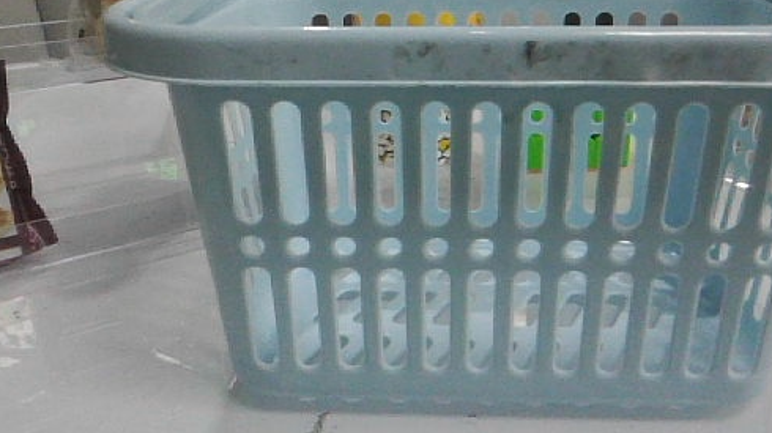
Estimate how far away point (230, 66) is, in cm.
26.6
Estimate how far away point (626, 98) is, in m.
0.284
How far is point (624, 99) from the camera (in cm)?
28.4
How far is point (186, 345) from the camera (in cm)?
41.5
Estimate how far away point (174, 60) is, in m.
0.268
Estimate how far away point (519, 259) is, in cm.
31.9
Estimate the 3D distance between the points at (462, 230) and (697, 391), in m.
0.133
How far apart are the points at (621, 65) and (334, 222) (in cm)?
12.9
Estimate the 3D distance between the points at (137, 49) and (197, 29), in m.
0.027
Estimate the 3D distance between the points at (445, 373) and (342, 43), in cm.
15.9
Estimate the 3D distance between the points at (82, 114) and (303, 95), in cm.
61.0
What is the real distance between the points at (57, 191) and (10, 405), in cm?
28.1
